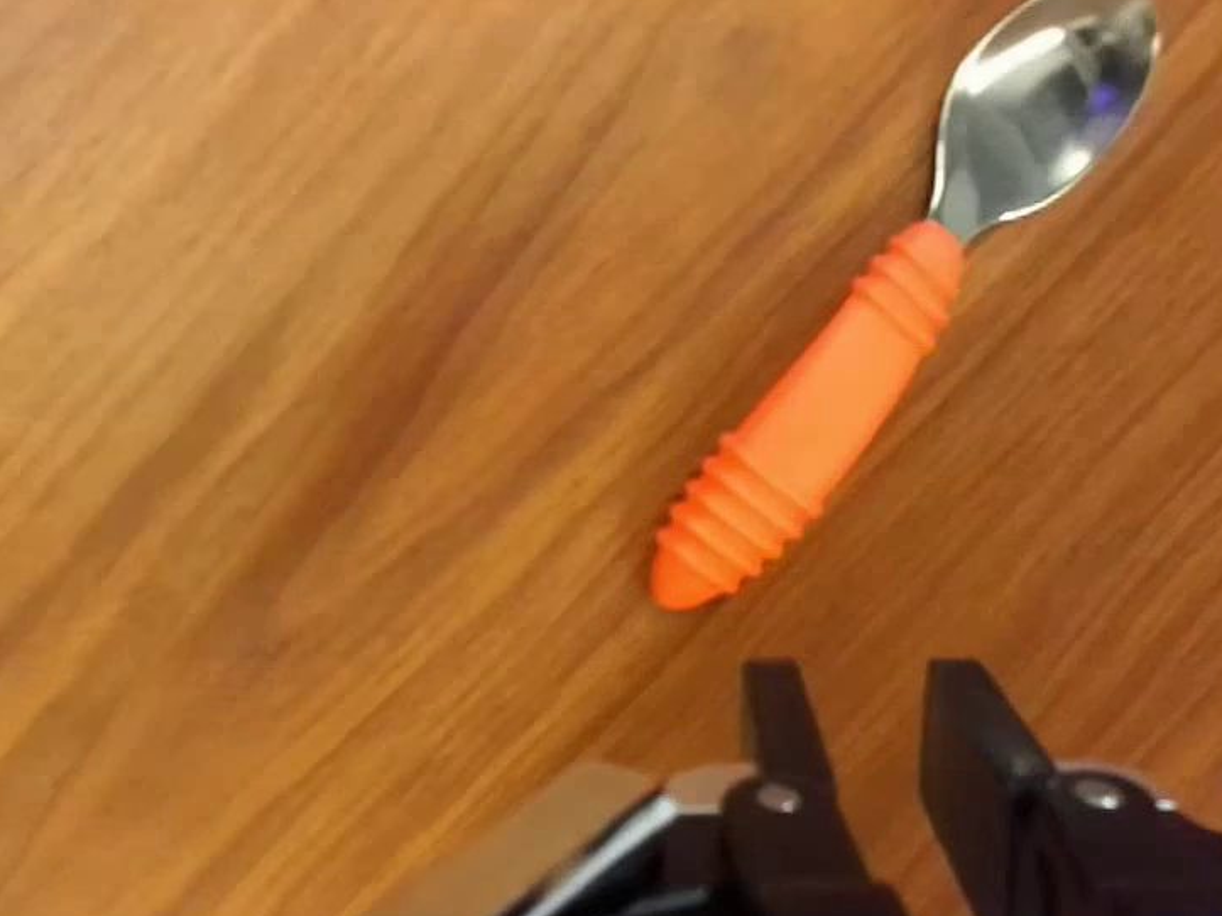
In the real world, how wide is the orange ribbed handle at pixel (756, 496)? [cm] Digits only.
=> 2.0
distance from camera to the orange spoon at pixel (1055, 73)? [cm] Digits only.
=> 22.0
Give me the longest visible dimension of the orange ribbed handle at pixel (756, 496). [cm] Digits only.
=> 8.5
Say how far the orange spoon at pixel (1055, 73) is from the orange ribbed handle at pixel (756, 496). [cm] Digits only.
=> 9.1
